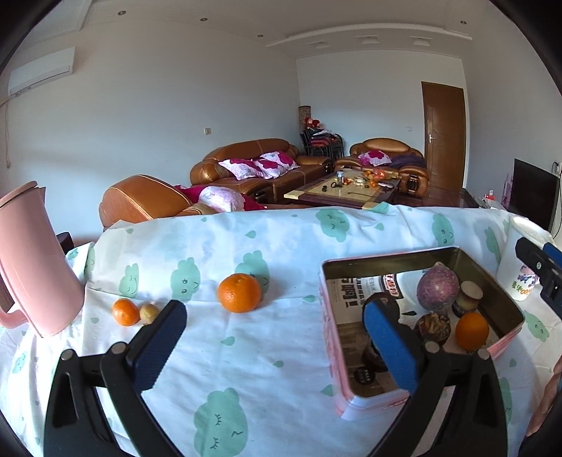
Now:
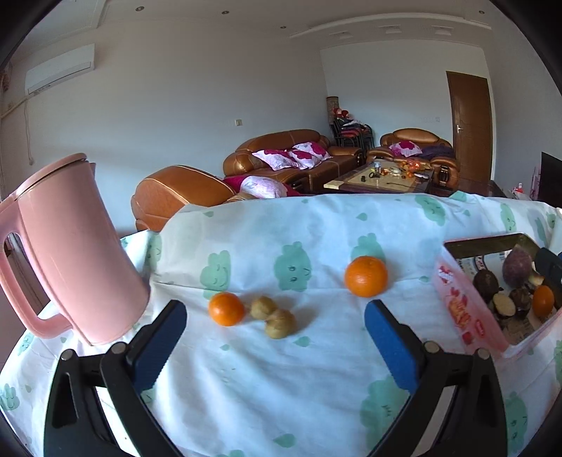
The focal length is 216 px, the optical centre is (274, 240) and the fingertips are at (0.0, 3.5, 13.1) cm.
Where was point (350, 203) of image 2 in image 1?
[242, 220]
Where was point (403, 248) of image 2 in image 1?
[292, 265]
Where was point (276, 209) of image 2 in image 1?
[179, 227]
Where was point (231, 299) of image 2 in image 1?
[127, 304]
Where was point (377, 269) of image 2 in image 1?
[243, 287]
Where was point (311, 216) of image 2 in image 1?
[206, 234]
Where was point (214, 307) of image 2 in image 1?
[114, 310]
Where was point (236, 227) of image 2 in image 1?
[147, 243]
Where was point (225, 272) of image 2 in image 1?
[135, 282]
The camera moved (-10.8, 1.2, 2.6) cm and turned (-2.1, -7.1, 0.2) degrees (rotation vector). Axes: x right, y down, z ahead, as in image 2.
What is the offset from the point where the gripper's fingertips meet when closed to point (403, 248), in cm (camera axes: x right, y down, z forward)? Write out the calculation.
In image 1: (292, 265)
Lens distortion: too large to triangulate
Estimated depth ≈ 23.5 cm
Right of the camera ≈ 16.1 cm
Down from the camera ≈ 1.0 cm
Offset = (right, down, depth) − fingertips = (16.1, 1.0, 23.5) − (0.0, 3.5, 13.1) = (16.1, -2.5, 10.4) cm
Between the fingers? no
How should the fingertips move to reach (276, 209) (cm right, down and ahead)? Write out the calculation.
In image 1: (179, 227)
Lens distortion: too large to triangulate
Estimated depth ≈ 29.4 cm
Right of the camera = (x − centre x) × depth / focal length = (276 − 274) × 29.4 / 216 = 0.3 cm
Down from the camera = (y − centre y) × depth / focal length = (209 − 240) × 29.4 / 216 = -4.2 cm
Offset = (right, down, depth) − fingertips = (0.3, -4.2, 29.4) − (0.0, 3.5, 13.1) = (0.3, -7.7, 16.3) cm
Between the fingers? no
